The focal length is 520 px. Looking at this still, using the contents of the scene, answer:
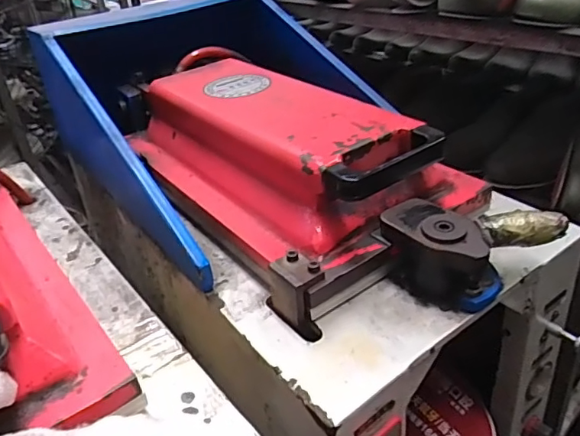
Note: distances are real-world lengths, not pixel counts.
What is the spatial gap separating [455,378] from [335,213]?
1.271ft

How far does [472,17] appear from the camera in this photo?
0.66 m

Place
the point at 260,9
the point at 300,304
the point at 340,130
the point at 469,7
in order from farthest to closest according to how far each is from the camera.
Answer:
the point at 260,9 → the point at 469,7 → the point at 340,130 → the point at 300,304

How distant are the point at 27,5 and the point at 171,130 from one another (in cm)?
139.7

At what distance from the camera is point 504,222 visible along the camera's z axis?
1.719ft

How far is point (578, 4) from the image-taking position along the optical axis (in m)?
0.59

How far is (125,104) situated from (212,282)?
0.43m

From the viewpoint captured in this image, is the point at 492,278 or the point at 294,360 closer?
the point at 294,360

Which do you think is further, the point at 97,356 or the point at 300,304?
the point at 300,304

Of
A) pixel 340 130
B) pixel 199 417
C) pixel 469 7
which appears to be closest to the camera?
pixel 199 417

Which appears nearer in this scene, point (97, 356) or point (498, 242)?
point (97, 356)

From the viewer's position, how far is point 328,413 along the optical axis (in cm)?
44.4

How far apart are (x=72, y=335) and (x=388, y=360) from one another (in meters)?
0.29

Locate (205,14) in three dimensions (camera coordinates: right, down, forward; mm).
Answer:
(-152, -366, 923)

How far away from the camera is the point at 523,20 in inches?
24.98

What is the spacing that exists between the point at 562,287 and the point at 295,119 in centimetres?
38.9

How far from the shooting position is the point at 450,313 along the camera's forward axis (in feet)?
1.72

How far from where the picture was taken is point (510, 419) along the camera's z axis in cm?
74.4

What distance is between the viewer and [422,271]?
0.54 metres

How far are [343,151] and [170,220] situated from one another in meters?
0.21

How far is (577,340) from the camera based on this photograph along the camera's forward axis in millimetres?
642

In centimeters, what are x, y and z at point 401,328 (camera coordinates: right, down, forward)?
(10.7, 10.5, 50.9)

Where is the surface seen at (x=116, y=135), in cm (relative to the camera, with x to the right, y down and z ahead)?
(-22.3, -10.7, 66.8)
